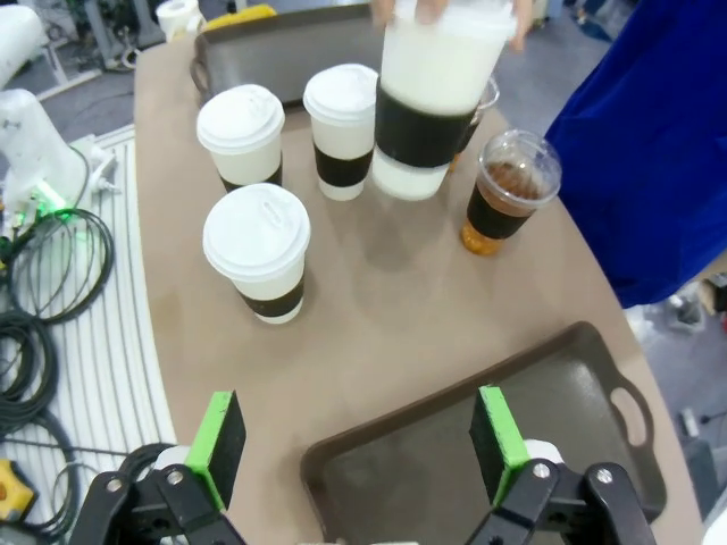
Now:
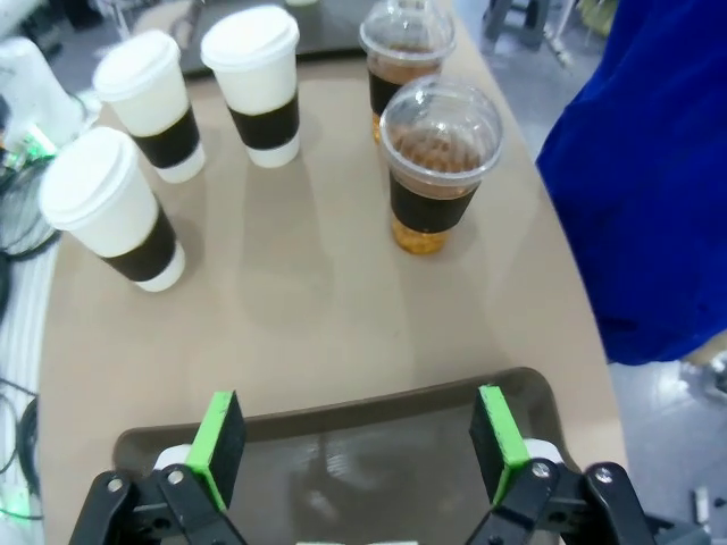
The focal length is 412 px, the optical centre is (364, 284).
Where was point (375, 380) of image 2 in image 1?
[484, 354]
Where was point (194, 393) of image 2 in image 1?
[350, 400]
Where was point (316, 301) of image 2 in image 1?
[424, 305]
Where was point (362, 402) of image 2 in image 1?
[487, 370]
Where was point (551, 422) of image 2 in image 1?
[604, 356]
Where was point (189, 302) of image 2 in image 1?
[317, 327]
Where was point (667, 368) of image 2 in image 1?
[633, 312]
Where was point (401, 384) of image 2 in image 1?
[502, 352]
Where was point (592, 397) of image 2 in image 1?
[620, 335]
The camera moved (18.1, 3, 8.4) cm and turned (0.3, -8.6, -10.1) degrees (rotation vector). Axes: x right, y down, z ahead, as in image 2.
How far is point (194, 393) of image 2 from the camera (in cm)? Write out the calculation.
Match in image 1: (350, 400)
Lens distortion: too large to triangulate
Depth ≈ 34.5 cm
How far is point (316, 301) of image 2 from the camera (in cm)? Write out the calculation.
Match in image 1: (424, 305)
Lens distortion: small
With the camera's turn undone = (424, 305) rotated by (-0.3, 8.6, 10.1) degrees = (484, 324)
Shift in x = 484 - 316 = 168 px
Pixels from centre = 484 - 364 = 120 px
Depth = (focal length * move right - pixels from centre * move ahead) / shift = (412 * 18.1 - 120 * 8.4) / 168 = (7457.2 - 1008) / 168 = 6449.2 / 168 = 38.4 cm
